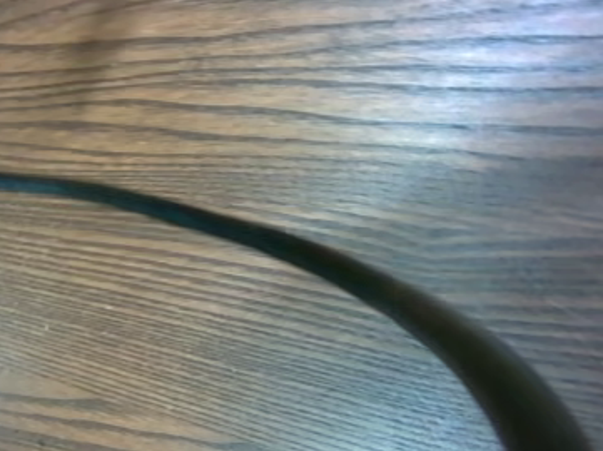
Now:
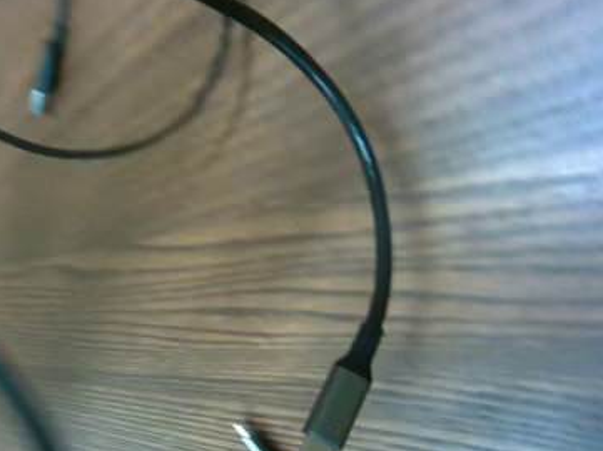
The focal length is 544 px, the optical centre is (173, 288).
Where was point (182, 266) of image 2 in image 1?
[28, 69]
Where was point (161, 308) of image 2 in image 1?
[0, 120]
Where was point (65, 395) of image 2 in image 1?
out of view
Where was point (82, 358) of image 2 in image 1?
out of view
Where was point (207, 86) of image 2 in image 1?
out of view
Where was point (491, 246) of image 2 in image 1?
[352, 58]
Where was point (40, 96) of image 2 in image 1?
out of view
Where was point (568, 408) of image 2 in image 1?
[391, 235]
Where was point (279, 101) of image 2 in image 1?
out of view
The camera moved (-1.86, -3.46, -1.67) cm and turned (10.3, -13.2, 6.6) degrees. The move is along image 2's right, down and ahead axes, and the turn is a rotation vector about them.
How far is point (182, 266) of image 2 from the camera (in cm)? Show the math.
In image 1: (28, 69)
Lens distortion: small
Corrected for the turn = (28, 69) rotated by (-10.3, 13.2, -6.6) degrees = (144, 191)
Parallax in y = 191 - 266 = -75 px
Pixels from centre = 191 - 288 = -97 px
Depth = (focal length · move down - pixels from centre · move ahead) / parallax = (544 · (-3.46) - (-97) · (-1.67)) / (-75) = (-1882.24 - 161.99) / (-75) = -2044.23 / (-75) = 27.3 cm
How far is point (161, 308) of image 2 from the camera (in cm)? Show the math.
In image 1: (0, 120)
Lens distortion: small
Corrected for the turn = (0, 120) rotated by (-10.3, 13.2, -6.6) degrees = (123, 240)
Parallax in y = 240 - 308 = -68 px
Pixels from centre = 240 - 288 = -48 px
Depth = (focal length · move down - pixels from centre · move ahead) / parallax = (544 · (-3.46) - (-48) · (-1.67)) / (-68) = (-1882.24 - 80.16) / (-68) = -1962.4 / (-68) = 28.9 cm
